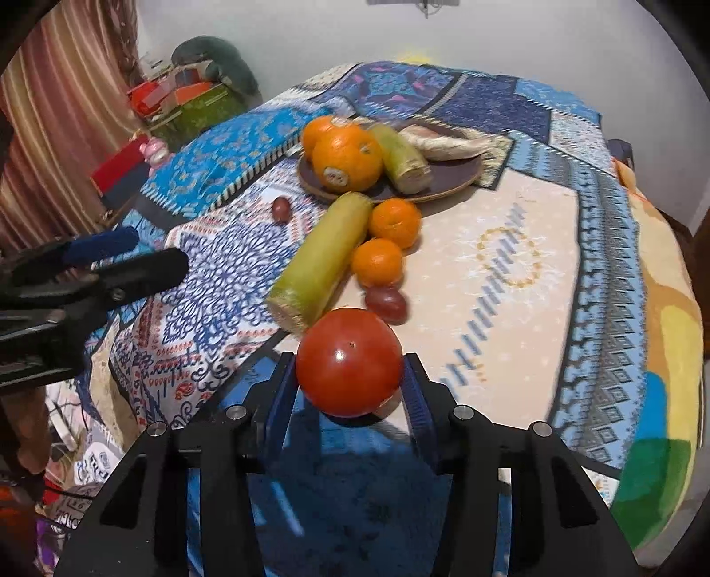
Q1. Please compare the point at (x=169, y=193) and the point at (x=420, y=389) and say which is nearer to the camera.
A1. the point at (x=420, y=389)

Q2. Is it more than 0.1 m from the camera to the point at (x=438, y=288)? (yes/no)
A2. yes

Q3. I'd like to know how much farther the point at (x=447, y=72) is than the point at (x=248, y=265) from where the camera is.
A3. 0.219 m

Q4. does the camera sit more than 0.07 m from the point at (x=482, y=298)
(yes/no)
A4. yes

